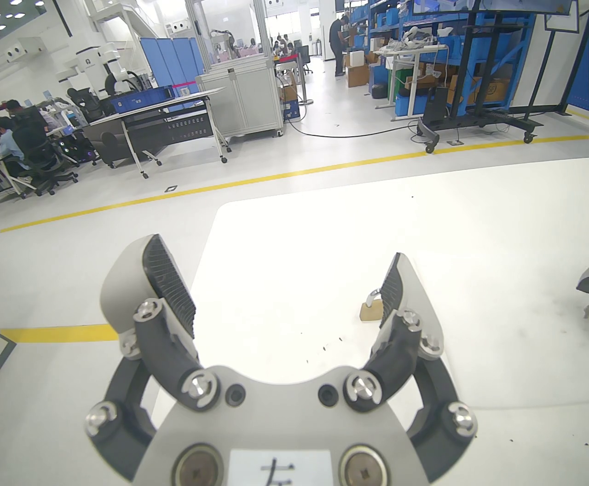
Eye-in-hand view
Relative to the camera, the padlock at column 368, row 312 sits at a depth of 0.27 m.
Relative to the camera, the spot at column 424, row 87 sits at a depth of 2.41 m.
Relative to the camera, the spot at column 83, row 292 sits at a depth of 1.45 m.
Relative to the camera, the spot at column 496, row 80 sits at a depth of 2.15 m.
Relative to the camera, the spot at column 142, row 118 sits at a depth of 2.39 m.
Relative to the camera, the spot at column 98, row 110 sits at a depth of 2.88 m.
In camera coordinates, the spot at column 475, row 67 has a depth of 1.99 m.
